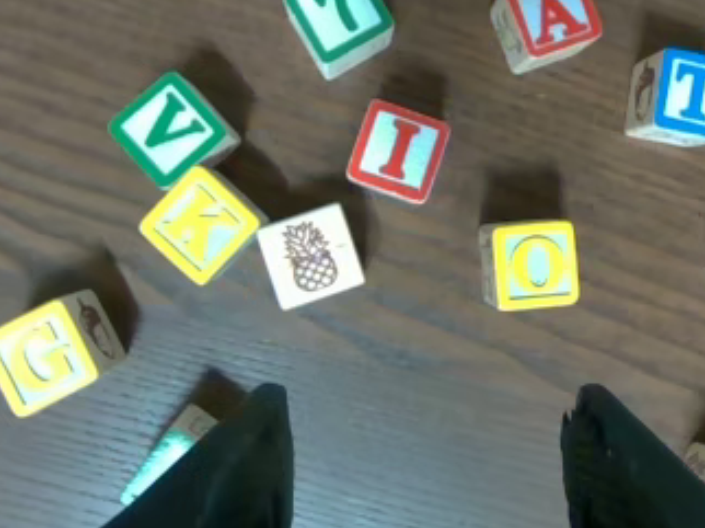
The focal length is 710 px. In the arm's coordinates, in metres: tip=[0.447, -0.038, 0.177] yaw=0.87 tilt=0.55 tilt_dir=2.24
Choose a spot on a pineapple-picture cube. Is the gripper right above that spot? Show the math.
Pineapple-picture cube: at (309, 246)
Where the gripper would land: (362, 298)
Error right in the image: about -0.020 m
Error up in the image: about 0.021 m
Image right, in the arm's axes = (cos(yaw), sin(yaw)) = (cos(0.87), sin(0.87)) = (0.645, 0.764)
Image up, in the arm's axes = (-sin(yaw), cos(yaw)) = (-0.764, 0.645)
Move = error right * image right + error up * image up = -0.020 * (0.645, 0.764) + 0.021 * (-0.764, 0.645) = (-0.029, -0.002) m
New position = tip + move = (0.447, -0.038) + (-0.029, -0.002) = (0.418, -0.040) m
Length of the move = sqrt((-0.029)^2 + (-0.002)^2) = 0.029 m
Lined up (within 0.02 m)? 0.029 >= 0.02, so no
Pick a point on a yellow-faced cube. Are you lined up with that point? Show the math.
Yellow-faced cube: at (202, 224)
Where the gripper would land: (362, 298)
Error right in the image: about -0.057 m
Error up in the image: about 0.028 m
Image right, in the arm's axes = (cos(yaw), sin(yaw)) = (cos(0.87), sin(0.87)) = (0.645, 0.764)
Image up, in the arm's axes = (-sin(yaw), cos(yaw)) = (-0.764, 0.645)
Move = error right * image right + error up * image up = -0.057 * (0.645, 0.764) + 0.028 * (-0.764, 0.645) = (-0.058, -0.025) m
New position = tip + move = (0.447, -0.038) + (-0.058, -0.025) = (0.389, -0.063) m
Length of the move = sqrt((-0.058)^2 + (-0.025)^2) = 0.063 m
Lined up (within 0.02 m)? 0.063 >= 0.02, so no
